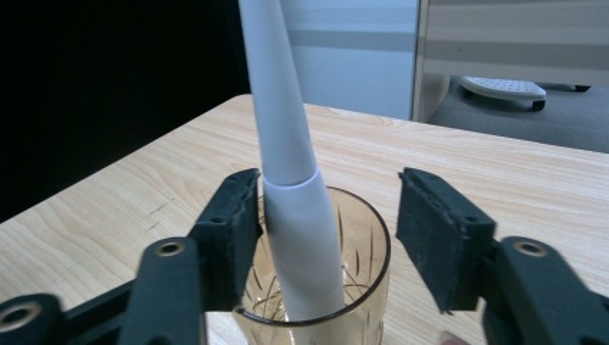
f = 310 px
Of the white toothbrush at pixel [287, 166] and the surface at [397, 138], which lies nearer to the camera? The closer one is the white toothbrush at pixel [287, 166].
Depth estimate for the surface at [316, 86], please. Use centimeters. 155.9 centimeters from the camera.
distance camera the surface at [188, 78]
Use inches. Roughly 53.1 inches from the viewpoint.
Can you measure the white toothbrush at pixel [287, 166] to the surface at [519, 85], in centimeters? Approximately 179.9 centimeters.
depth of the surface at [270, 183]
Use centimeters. About 9.0 centimeters from the camera.
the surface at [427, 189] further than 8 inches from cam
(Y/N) N.
